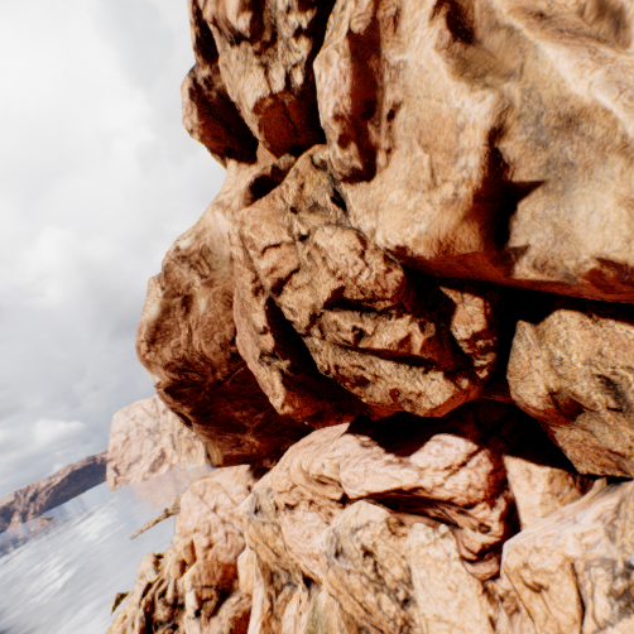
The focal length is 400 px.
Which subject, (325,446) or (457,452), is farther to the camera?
(325,446)

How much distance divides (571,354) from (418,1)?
300 inches

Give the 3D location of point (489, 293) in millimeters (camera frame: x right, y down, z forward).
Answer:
(4001, -503, 9703)

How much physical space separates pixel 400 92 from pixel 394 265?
135 inches

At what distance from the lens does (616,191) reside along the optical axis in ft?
18.0

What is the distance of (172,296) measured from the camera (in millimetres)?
22979

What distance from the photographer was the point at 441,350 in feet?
33.2

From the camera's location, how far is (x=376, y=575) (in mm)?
16550

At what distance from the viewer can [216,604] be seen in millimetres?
27697

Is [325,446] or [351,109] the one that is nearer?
[351,109]

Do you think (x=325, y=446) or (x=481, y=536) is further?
(x=325, y=446)

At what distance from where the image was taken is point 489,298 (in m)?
9.72

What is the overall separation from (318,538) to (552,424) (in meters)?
13.9

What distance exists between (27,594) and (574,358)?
91835mm

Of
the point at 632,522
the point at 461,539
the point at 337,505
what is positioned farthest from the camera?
the point at 337,505

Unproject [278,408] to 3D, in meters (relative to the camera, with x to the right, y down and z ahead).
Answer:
(-1.29, 3.03, 12.96)

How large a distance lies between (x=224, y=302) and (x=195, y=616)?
77.0ft

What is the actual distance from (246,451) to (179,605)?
17.3 meters

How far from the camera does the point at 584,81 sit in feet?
18.6

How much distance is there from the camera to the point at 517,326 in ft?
32.8

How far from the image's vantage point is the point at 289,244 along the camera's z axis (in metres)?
11.2

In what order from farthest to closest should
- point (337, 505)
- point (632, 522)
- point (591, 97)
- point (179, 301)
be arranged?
point (179, 301) → point (337, 505) → point (632, 522) → point (591, 97)

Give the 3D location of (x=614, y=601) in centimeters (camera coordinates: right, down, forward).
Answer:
(516, 498, 684)
